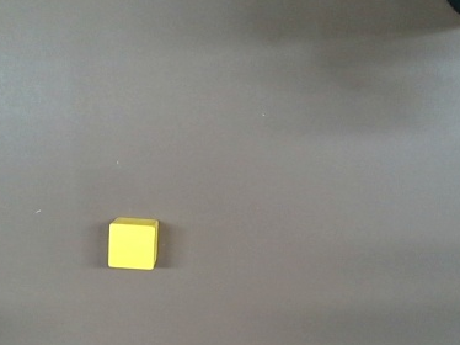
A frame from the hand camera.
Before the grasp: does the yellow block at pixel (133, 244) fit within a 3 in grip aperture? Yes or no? Yes.
